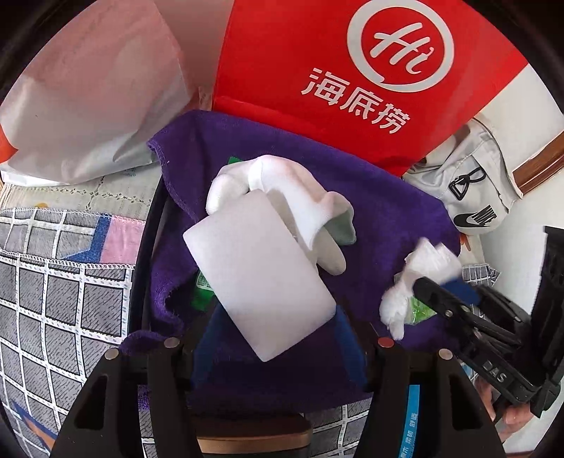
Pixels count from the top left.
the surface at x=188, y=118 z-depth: 0.136 m
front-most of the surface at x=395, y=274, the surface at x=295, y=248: the surface at x=295, y=248
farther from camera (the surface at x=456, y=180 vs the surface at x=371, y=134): the surface at x=456, y=180
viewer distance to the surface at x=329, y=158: 0.186 m
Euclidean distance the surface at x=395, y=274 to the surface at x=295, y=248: 0.146 m
